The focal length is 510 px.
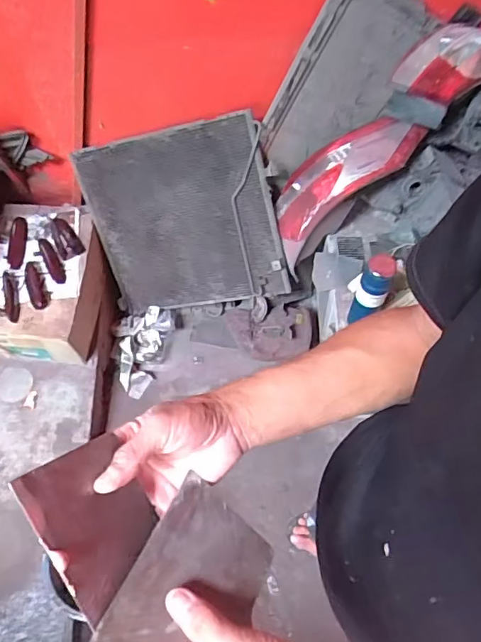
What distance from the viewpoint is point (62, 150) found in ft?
4.644

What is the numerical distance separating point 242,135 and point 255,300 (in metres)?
0.463

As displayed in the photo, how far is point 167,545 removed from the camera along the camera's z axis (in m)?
0.412

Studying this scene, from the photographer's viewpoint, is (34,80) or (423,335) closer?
(423,335)

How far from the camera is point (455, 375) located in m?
0.339

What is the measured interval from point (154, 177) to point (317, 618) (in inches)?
45.43

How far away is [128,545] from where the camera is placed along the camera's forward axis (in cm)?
41.2

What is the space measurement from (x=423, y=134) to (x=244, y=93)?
39.6cm

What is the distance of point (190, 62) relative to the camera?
1.081m

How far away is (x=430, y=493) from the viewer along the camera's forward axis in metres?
0.354

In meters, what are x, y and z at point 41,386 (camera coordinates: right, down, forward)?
(-0.571, 0.188, 1.472)

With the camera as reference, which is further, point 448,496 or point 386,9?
point 386,9

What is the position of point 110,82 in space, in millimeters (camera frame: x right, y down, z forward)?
(-303, -555, 1196)

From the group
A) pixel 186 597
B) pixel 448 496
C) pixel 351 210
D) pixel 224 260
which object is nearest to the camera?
pixel 448 496

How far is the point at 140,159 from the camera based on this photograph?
1306mm

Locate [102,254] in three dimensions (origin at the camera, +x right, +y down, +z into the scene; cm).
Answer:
(-39.4, -18.9, 146.4)

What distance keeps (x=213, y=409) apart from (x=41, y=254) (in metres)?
1.161

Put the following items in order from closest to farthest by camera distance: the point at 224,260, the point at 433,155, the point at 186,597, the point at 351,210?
the point at 186,597 < the point at 433,155 < the point at 351,210 < the point at 224,260

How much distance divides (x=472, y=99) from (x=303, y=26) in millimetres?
356

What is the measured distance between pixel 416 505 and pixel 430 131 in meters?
0.879

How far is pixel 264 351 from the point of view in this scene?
4.761 ft

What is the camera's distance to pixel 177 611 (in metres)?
0.377
